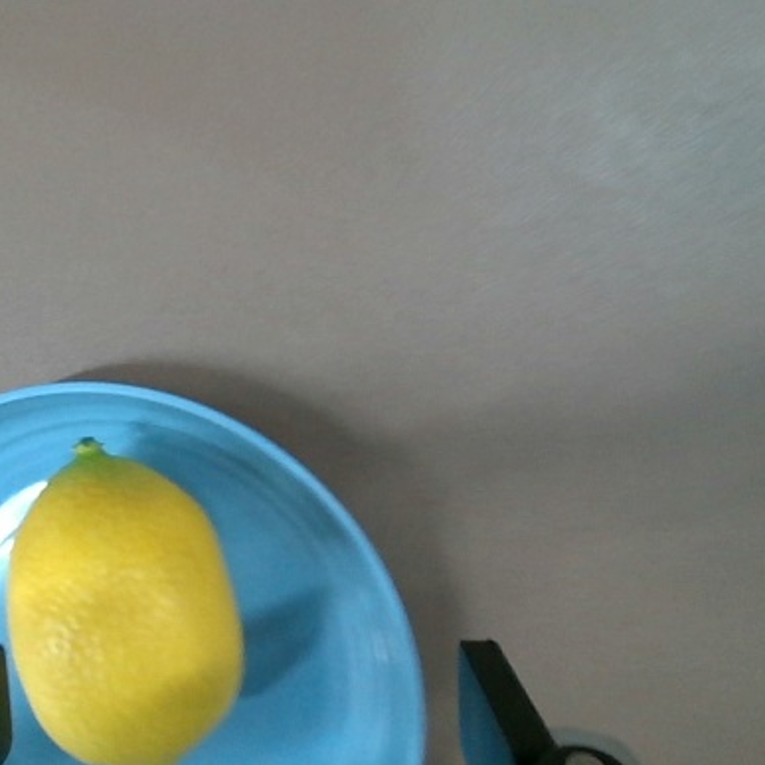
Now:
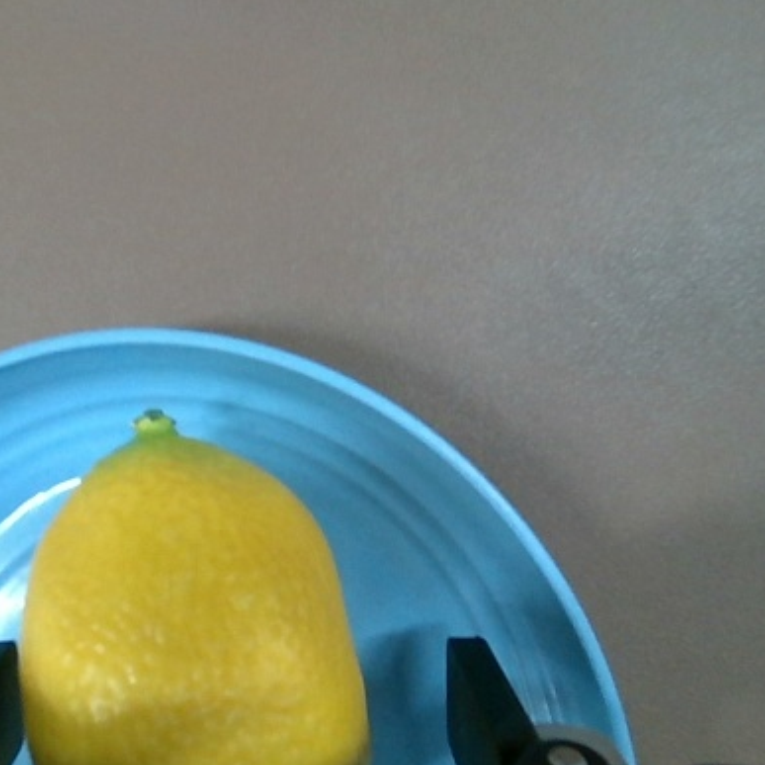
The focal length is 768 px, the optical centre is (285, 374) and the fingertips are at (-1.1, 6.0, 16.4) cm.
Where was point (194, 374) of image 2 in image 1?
[116, 406]
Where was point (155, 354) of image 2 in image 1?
[88, 395]
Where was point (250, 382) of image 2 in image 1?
[158, 410]
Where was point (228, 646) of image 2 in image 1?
[132, 603]
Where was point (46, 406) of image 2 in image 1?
[16, 433]
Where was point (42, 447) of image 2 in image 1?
[16, 461]
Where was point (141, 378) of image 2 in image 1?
[80, 409]
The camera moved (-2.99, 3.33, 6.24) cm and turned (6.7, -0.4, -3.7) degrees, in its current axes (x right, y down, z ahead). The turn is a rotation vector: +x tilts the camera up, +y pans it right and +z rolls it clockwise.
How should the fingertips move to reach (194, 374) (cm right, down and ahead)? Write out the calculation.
Same point in image 1: (116, 406)
Lens distortion: small
Corrected for the turn = (116, 406) rotated by (-6.7, 0.4, 3.7) degrees = (115, 486)
Shift in y = 486 − 374 = 112 px
Pixels from centre = 486 − 374 = 112 px
Depth = (focal length × move down − pixels from centre × move ahead) / shift = (768 × 3.33 − 112 × 6.24) / 112 = (2557.44 − 698.88) / 112 = 1858.56 / 112 = 16.6 cm
Right of the camera = (x − centre x) × depth / focal length = (194 − 285) × 16.6 / 768 = -2.0 cm
Down from the camera = (y − centre y) × depth / focal length = (374 − 374) × 16.6 / 768 = 0.0 cm
Offset = (right, down, depth) − fingertips = (-2.0, 0.0, 16.6) − (-1.1, 6.0, 16.4) = (-0.9, -6.0, 0.2) cm
Between the fingers? no
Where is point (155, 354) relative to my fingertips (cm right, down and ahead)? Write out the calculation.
Same point in image 1: (88, 395)
Lens distortion: small
Corrected for the turn = (88, 395) rotated by (-6.7, 0.4, 3.7) degrees = (88, 473)
Shift in y = 473 − 354 = 119 px
Pixels from centre = 473 − 374 = 99 px
Depth = (focal length × move down − pixels from centre × move ahead) / shift = (768 × 3.33 − 99 × 6.24) / 119 = (2557.44 − 617.76) / 119 = 1939.68 / 119 = 16.3 cm
Right of the camera = (x − centre x) × depth / focal length = (155 − 285) × 16.3 / 768 = -2.8 cm
Down from the camera = (y − centre y) × depth / focal length = (354 − 374) × 16.3 / 768 = -0.4 cm
Offset = (right, down, depth) − fingertips = (-2.8, -0.4, 16.3) − (-1.1, 6.0, 16.4) = (-1.7, -6.4, -0.1) cm
Between the fingers? no
